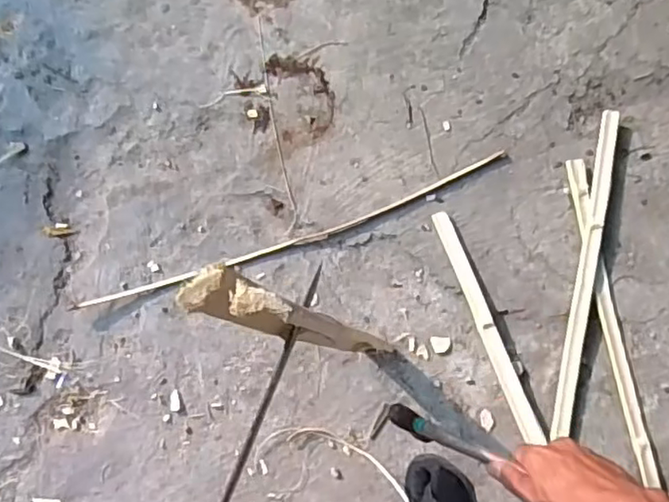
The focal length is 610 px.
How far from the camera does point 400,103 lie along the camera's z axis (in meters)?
1.322

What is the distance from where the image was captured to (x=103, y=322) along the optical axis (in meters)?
1.302

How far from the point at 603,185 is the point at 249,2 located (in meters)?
0.864

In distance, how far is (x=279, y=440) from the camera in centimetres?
124.1

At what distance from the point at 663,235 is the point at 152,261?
1071mm

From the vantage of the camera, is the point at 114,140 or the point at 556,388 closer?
the point at 556,388

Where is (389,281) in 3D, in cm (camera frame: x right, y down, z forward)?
(11.5, 6.4, 127.9)

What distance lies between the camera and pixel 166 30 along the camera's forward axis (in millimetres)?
1388

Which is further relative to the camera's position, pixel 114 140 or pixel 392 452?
pixel 114 140

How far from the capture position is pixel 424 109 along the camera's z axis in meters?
1.315

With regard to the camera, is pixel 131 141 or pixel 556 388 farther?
pixel 131 141

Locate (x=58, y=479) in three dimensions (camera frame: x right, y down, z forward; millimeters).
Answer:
(-573, 474, 1270)

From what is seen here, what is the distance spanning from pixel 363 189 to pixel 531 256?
1.241 feet

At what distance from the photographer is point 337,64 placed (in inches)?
52.97

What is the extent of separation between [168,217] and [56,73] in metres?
0.431

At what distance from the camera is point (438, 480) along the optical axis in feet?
3.881

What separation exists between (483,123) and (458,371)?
20.60 inches

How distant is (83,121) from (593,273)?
1.137 metres

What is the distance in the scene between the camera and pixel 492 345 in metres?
1.226

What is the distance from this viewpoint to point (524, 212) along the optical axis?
1.281 m

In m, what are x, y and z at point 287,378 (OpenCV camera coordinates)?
(-0.097, 0.262, 1.259)
